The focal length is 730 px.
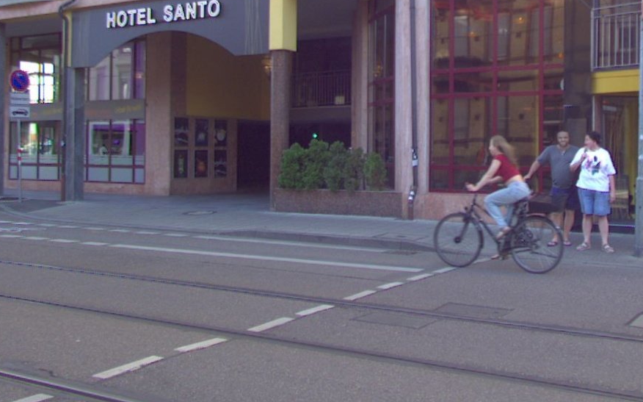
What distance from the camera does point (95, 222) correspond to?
1662 centimetres

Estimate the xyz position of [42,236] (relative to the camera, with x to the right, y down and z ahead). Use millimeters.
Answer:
(-4846, 565, 13762)

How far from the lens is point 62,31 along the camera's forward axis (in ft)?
79.3

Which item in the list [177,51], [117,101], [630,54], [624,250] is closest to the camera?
[624,250]

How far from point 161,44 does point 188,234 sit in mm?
9648

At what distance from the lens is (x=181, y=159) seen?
22628 millimetres

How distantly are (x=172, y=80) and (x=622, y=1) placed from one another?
13913 millimetres

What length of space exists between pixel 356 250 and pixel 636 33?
6.07 metres

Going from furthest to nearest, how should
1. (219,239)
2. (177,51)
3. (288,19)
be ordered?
1. (177,51)
2. (288,19)
3. (219,239)

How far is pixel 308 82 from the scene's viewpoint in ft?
79.2

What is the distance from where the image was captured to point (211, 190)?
2370 centimetres

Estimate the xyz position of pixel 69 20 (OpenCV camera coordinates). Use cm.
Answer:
(-666, -470, 2023)

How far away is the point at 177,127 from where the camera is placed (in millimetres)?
22446

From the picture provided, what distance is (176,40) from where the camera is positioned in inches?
873

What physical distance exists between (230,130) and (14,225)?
9287 millimetres

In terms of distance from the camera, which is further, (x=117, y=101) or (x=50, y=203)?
(x=117, y=101)

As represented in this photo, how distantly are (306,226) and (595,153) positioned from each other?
568 cm

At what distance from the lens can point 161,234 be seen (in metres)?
14.5

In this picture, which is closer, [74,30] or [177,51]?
[74,30]

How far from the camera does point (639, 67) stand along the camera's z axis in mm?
11595

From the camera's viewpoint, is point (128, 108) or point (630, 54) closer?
point (630, 54)

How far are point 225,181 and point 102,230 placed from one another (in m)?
9.23

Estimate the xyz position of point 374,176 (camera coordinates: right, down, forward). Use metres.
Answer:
(1.11, -0.50, 14.95)
